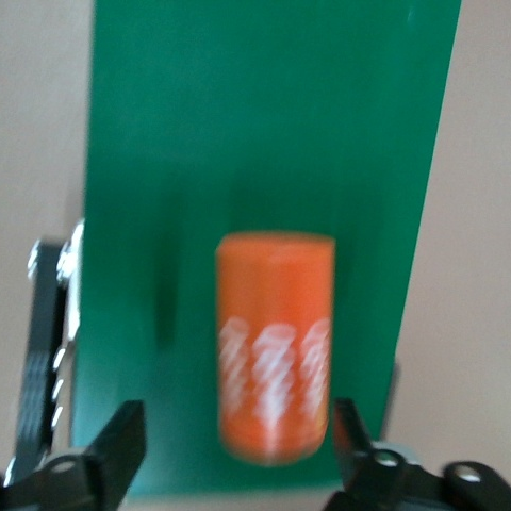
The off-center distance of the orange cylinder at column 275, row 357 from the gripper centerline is 13 mm to the right.
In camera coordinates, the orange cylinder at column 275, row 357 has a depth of 146 mm.
